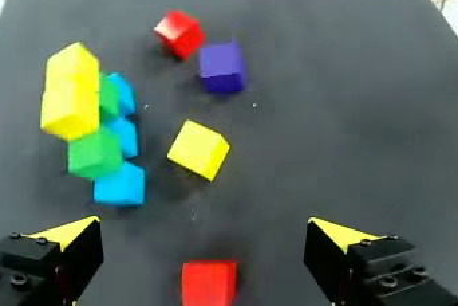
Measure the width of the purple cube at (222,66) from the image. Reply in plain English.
My estimate is 35 mm.
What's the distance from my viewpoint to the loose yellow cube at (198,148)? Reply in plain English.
Roughly 199 mm.
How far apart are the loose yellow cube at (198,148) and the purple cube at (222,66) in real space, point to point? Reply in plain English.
About 67 mm apart.
